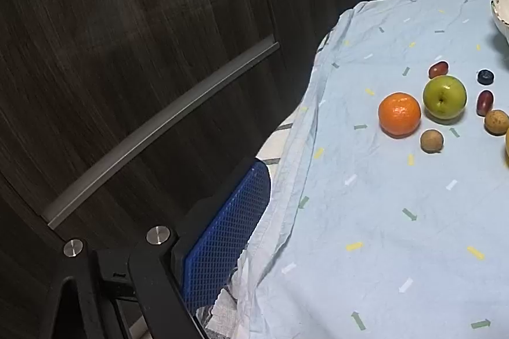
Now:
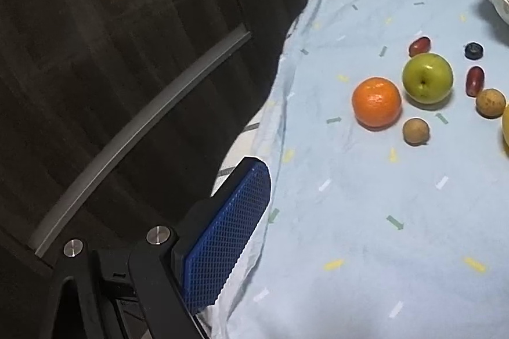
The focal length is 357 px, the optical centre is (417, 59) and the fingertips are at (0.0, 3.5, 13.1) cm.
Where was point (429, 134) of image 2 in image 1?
[443, 144]
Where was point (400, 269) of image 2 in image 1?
[411, 252]
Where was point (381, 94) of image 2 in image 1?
[405, 107]
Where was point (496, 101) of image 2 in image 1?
[502, 121]
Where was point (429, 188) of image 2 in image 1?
[440, 188]
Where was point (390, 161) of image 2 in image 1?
[408, 164]
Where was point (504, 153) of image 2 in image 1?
[505, 164]
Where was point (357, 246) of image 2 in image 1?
[375, 232]
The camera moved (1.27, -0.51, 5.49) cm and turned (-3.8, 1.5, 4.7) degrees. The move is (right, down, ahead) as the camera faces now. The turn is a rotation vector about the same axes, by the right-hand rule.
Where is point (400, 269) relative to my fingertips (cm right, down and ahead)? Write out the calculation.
Match in image 1: (411, 252)
Lens distortion: too large to triangulate
Depth by eye ≈ 21.5 cm
Right of the camera ≈ -1.2 cm
Down from the camera ≈ 14.4 cm
Offset = (right, down, depth) - fingertips = (-1.2, 14.4, 21.5) - (0.0, 3.5, 13.1) = (-1.2, 10.9, 8.4) cm
Between the fingers? no
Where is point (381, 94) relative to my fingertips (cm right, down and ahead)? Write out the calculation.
Match in image 1: (405, 107)
Lens distortion: small
With the camera's turn undone = (405, 107) rotated by (3.8, -1.5, -4.7) degrees = (399, 84)
Parallax in x = 399 - 381 = 18 px
Pixels from centre = 399 - 417 = -18 px
Depth = (focal length · move right - pixels from centre · move ahead) / parallax = (357 · 1.27 - (-18) · 5.49) / 18 = (453.39 - (-98.82)) / 18 = 552.21 / 18 = 30.7 cm
Right of the camera = (x - centre x) · depth / focal length = (381 - 417) · 30.7 / 357 = -3.1 cm
Down from the camera = (y - centre y) · depth / focal length = (94 - 59) · 30.7 / 357 = 3.0 cm
Offset = (right, down, depth) - fingertips = (-3.1, 3.0, 30.7) - (0.0, 3.5, 13.1) = (-3.1, -0.5, 17.6) cm
Between the fingers? no
